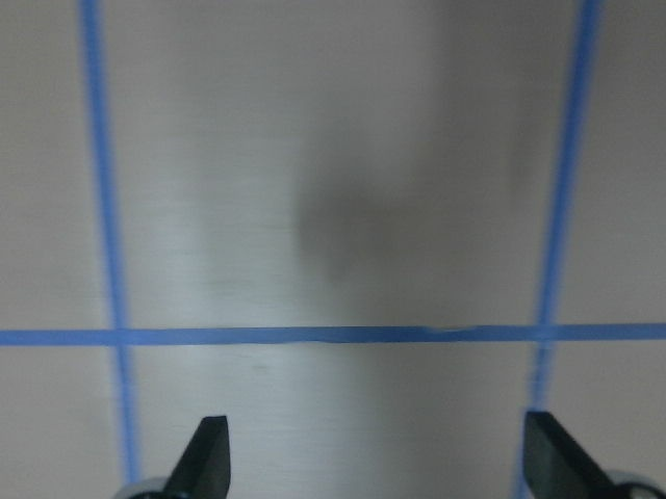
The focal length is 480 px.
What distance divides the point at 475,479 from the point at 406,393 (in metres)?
0.075

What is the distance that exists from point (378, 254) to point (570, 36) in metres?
0.144

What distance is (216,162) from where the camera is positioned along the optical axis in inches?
10.04

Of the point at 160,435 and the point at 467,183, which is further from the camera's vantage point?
the point at 160,435

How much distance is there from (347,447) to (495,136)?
201mm

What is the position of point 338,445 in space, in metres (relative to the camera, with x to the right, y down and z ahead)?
(0.002, 0.119, 0.297)

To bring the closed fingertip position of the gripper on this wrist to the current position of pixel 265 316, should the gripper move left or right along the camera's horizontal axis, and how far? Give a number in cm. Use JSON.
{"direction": "left", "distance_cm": 5.2}

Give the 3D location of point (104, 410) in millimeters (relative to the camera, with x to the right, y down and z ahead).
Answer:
(-141, 97, 293)

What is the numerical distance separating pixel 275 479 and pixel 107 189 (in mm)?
201

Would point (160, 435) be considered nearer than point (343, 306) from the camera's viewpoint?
No

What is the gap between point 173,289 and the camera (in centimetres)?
27.3

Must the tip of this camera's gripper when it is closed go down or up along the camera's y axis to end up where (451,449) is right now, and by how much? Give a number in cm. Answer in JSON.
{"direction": "down", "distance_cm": 6.4}

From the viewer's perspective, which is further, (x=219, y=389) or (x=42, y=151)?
(x=219, y=389)

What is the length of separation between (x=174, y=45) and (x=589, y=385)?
0.296 metres

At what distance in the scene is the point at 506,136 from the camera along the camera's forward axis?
24.9 centimetres

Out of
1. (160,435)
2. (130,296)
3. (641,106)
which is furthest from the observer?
(160,435)

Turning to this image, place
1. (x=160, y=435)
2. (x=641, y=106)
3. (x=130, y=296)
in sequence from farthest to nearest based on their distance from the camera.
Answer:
(x=160, y=435), (x=130, y=296), (x=641, y=106)

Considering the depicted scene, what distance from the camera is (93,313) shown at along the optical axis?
0.278 meters

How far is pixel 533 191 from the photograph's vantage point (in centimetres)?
25.6

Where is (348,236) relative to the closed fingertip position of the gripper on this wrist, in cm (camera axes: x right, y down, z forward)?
(-0.6, -6.6, 10.4)

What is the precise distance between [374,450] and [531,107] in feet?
0.710

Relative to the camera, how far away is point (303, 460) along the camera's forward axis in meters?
0.300

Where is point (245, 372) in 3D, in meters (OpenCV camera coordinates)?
(-0.054, 0.072, 0.285)

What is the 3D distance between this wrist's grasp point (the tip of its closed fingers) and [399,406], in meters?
0.136

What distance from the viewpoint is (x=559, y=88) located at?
0.796ft

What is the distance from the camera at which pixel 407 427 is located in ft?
0.961

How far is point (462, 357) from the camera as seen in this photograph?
11.04 inches
